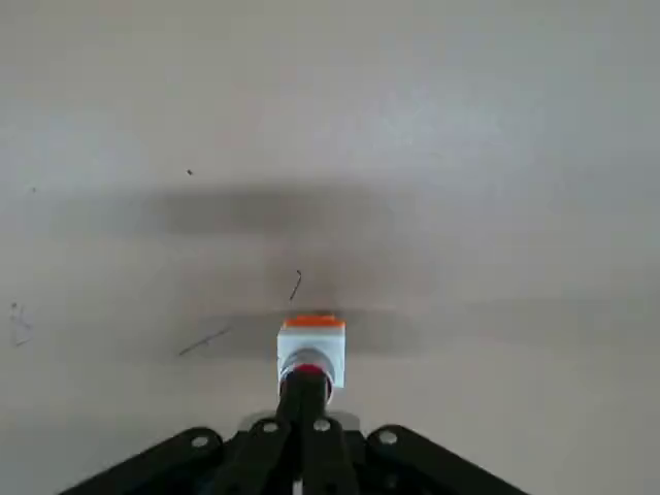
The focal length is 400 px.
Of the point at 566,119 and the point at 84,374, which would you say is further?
the point at 84,374

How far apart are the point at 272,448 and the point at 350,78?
0.667ft

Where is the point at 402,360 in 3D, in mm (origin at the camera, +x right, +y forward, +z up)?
(48, 266, -74)

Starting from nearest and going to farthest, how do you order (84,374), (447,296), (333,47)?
(333,47), (447,296), (84,374)

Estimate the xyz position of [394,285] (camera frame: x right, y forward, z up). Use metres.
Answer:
(0.040, 0.256, -0.023)

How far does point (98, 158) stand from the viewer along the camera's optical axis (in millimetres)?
249

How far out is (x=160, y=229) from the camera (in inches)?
10.07

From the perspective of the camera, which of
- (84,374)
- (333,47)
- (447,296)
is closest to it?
(333,47)

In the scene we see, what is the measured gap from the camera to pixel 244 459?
0.09m

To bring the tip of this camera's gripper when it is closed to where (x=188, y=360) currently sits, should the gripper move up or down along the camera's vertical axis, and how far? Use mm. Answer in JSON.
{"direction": "down", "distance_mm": 21}

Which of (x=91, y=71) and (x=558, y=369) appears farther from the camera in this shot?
(x=558, y=369)

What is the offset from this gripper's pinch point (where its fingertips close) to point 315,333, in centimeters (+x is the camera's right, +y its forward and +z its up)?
(0.0, 6.3, 0.9)

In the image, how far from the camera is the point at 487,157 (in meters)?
0.24

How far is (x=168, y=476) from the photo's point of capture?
0.09 metres

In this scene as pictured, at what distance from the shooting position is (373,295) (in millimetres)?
258

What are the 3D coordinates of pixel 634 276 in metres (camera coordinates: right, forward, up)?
(0.191, 0.249, -0.017)

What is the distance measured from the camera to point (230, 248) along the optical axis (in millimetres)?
256

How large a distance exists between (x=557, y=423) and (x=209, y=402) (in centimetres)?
23.9

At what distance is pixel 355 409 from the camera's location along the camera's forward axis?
274mm

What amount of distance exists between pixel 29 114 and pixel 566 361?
1.237ft

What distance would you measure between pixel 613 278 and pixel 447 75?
164 millimetres

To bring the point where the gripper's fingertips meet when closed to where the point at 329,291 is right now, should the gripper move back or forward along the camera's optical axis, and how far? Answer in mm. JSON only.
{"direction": "forward", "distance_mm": 103}

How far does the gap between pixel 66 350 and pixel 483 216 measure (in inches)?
11.53

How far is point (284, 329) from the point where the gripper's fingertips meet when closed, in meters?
0.07

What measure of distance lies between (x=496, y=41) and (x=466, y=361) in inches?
7.76

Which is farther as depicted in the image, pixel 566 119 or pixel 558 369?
pixel 558 369

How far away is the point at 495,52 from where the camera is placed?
0.23 m
